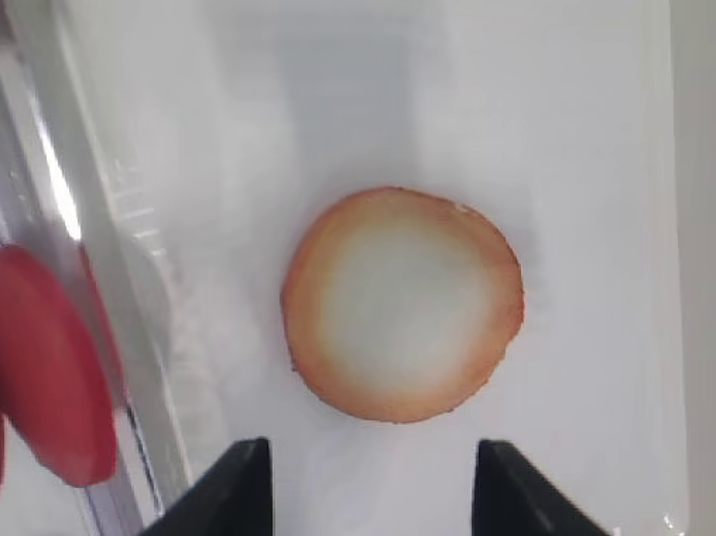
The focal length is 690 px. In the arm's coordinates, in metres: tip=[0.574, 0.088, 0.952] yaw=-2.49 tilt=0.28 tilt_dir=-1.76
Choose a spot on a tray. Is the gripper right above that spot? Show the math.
Tray: at (651, 467)
Where the gripper would land: (288, 309)
Error right in the picture ≈ 0.173 m
Error up in the picture ≈ -0.089 m
Picture right, in the arm's axes = (cos(yaw), sin(yaw)) = (cos(-2.49), sin(-2.49)) = (-0.795, -0.606)
Picture up, in the arm's axes = (-sin(yaw), cos(yaw)) = (0.606, -0.795)
Move = error right × picture right + error up × picture up = 0.173 × (-0.795, -0.606) + (-0.089) × (0.606, -0.795) = (-0.191, -0.034) m
Goal = tip + move = (0.574, 0.088) + (-0.191, -0.034) = (0.383, 0.054) m
Distance to move = √((-0.191)² + (-0.034)²) = 0.194 m
Lined up (within 0.02 m)? 0.194 ≥ 0.02, so no
